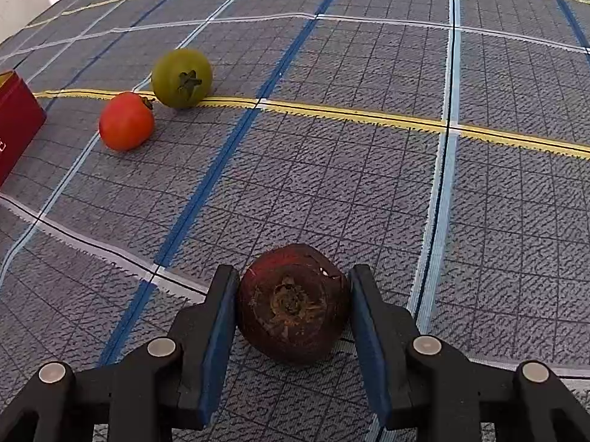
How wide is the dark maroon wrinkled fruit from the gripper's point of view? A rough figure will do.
Approx. 4 cm

